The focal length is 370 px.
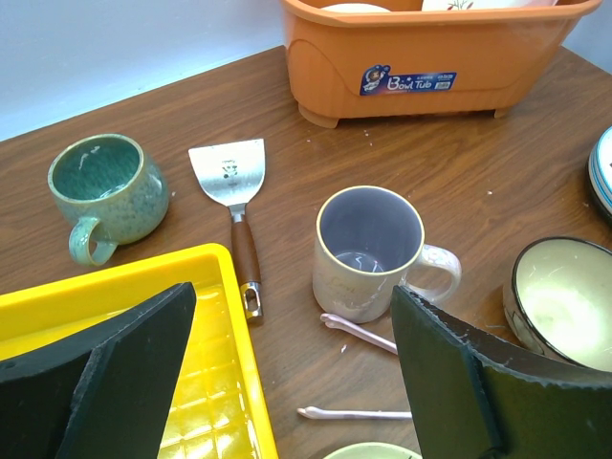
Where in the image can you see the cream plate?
(367, 452)

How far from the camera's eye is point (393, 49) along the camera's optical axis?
16.23 inches

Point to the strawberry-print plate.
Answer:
[603, 177]

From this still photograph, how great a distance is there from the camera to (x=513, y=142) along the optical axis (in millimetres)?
520

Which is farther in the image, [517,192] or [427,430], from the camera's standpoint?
[517,192]

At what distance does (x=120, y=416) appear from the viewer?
9.0cm

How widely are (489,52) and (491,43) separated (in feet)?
0.040

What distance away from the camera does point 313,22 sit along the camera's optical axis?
0.389 metres

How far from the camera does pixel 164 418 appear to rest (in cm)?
11.9

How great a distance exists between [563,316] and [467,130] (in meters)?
0.281

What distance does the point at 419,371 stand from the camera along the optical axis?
0.112 m

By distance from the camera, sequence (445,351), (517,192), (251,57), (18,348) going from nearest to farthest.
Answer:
(445,351), (18,348), (517,192), (251,57)

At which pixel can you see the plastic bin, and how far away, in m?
[429, 56], 0.426 m

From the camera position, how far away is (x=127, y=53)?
1.760 feet

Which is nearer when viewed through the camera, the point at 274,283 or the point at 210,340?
the point at 210,340

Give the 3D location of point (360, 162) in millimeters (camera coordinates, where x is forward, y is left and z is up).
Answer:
(492, -63, 93)

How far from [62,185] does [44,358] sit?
1.181ft

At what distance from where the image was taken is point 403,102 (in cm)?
48.6

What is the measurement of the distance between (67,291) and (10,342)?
9.2cm

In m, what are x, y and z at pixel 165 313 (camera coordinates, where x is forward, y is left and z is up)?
(0.117, 0.046, -0.026)
